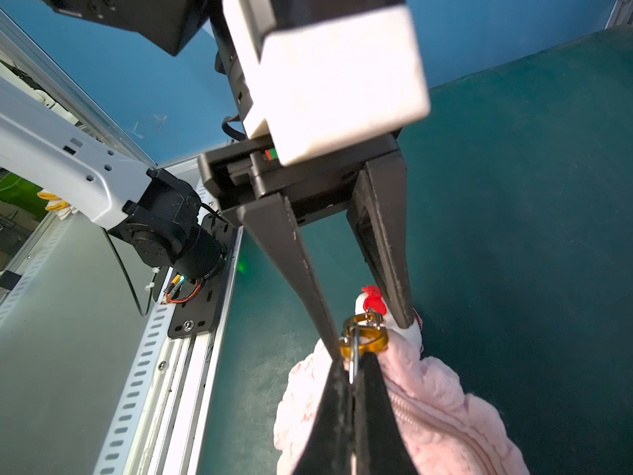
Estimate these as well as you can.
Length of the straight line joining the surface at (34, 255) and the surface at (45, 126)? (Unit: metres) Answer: 0.594 metres
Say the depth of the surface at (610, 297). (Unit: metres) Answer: 0.229 metres
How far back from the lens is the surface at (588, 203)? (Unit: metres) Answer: 0.280 metres
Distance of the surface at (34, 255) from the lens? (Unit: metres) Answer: 0.668 metres
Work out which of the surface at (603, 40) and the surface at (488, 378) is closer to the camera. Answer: the surface at (488, 378)
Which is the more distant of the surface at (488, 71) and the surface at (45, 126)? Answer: the surface at (488, 71)
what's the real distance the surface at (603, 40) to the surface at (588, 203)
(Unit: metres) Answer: 0.367 metres
